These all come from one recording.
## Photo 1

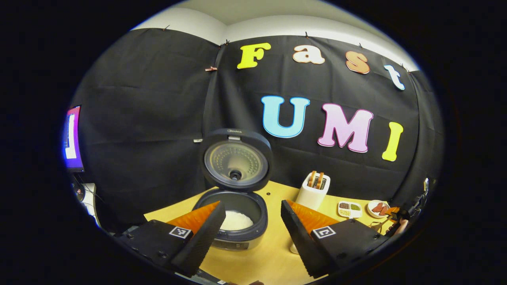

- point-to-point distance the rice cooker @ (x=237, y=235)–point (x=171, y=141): 0.828 m
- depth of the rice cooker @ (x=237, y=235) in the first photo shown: 0.229 m
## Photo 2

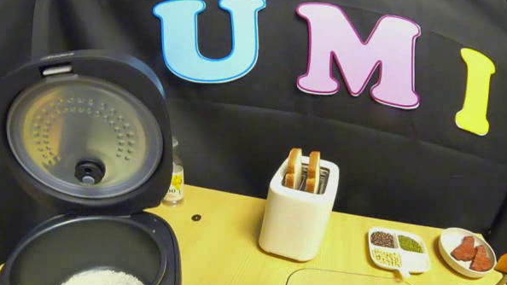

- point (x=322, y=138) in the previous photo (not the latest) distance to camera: 0.695 m
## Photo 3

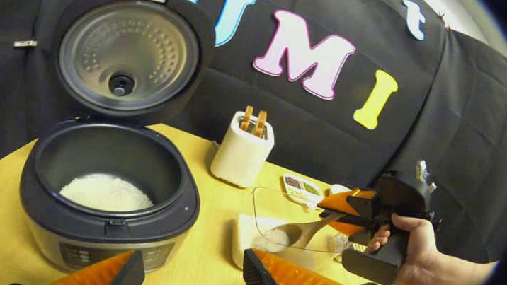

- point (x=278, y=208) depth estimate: 0.572 m
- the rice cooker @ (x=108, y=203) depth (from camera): 0.278 m
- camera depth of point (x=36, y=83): 0.570 m
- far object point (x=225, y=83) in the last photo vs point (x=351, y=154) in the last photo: Point (x=351, y=154) in the last photo
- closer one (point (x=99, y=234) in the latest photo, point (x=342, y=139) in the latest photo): Point (x=99, y=234) in the latest photo
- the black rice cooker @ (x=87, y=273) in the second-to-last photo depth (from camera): 0.303 m
